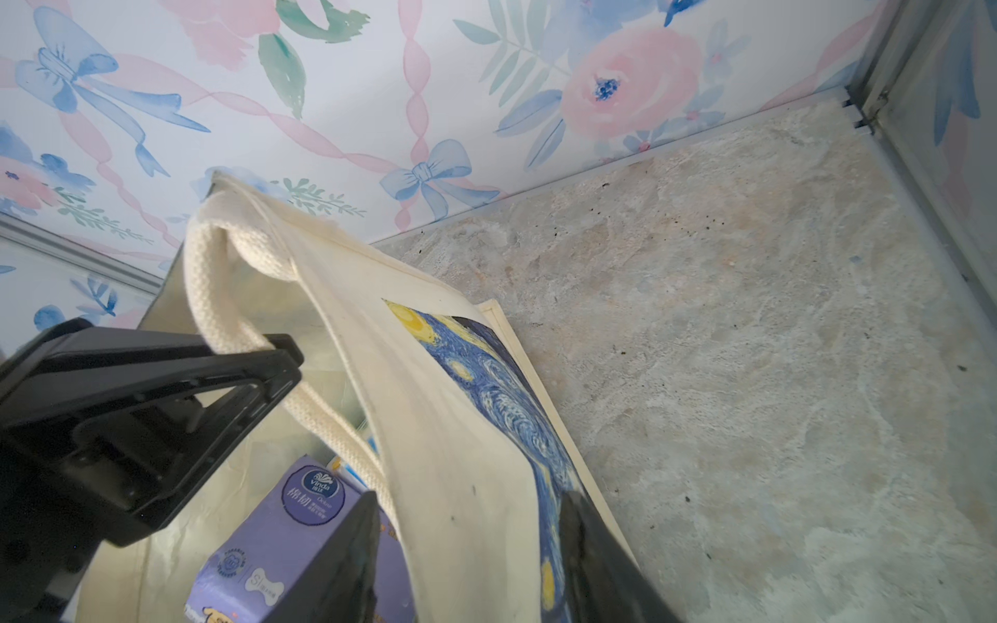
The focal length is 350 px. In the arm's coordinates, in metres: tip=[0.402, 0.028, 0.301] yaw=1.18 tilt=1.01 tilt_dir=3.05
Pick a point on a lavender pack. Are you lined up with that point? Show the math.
Lavender pack: at (292, 528)
Where the gripper would land, going straight down: (608, 508)
Gap right in the picture ≈ -0.176 m
Gap up in the picture ≈ -0.013 m
Picture right, in the arm's axes = (cos(yaw), sin(yaw)) = (cos(1.18), sin(1.18)) = (0.381, 0.925)
Picture up, in the arm's axes = (-sin(yaw), cos(yaw)) = (-0.925, 0.381)
Move = gap right · picture right + gap up · picture up = -0.176 · (0.381, 0.925) + (-0.013) · (-0.925, 0.381) = (-0.055, -0.168) m
Goal = tip + move = (0.402, 0.028) + (-0.055, -0.168) = (0.347, -0.140) m
Distance to move = √((-0.055)² + (-0.168)²) = 0.177 m
Lined up (within 0.02 m)? 0.177 ≥ 0.02, so no
